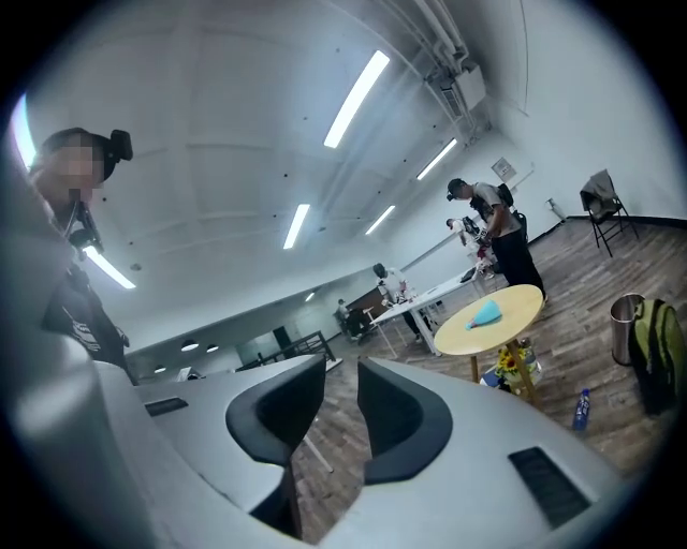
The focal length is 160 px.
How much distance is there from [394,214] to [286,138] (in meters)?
5.789

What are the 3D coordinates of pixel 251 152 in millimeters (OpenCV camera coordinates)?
(-1824, -2512, 2677)

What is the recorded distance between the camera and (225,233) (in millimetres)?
4214

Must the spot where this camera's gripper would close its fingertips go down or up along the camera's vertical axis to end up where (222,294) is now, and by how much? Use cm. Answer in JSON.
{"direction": "down", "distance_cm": 59.3}

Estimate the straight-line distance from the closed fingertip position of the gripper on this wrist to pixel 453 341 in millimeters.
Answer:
1179

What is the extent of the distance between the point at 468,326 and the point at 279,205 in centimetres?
497.0

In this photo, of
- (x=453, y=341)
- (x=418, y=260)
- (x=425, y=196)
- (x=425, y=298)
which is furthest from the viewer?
(x=418, y=260)

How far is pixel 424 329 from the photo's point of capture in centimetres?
250.0

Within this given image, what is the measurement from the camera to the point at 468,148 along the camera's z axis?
4182mm

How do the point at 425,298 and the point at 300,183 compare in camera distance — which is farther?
the point at 300,183

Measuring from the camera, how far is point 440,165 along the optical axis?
4.973 m

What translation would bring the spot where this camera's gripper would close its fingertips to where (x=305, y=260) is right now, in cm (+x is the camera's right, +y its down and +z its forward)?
(-141.5, -62.8, 650.0)

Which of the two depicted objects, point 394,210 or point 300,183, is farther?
point 394,210

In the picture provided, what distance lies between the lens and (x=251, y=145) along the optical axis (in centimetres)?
252.0

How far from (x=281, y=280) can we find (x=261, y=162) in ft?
12.888

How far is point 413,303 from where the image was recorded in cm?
251.6

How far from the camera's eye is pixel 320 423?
7.229ft

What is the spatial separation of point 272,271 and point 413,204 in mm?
6480

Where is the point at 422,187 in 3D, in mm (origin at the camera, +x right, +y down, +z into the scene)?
(3421, -3619, 5905)

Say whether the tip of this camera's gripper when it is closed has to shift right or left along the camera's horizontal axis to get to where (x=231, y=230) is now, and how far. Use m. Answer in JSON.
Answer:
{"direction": "left", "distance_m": 3.198}

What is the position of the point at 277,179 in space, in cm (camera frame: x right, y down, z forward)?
(-156.5, -237.0, 361.8)

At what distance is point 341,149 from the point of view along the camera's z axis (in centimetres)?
353.0

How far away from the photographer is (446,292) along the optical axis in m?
2.030

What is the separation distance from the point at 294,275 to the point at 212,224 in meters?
3.332

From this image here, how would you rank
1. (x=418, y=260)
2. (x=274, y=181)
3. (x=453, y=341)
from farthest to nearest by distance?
(x=418, y=260), (x=274, y=181), (x=453, y=341)

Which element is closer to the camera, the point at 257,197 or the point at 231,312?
the point at 257,197

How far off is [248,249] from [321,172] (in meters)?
3.432
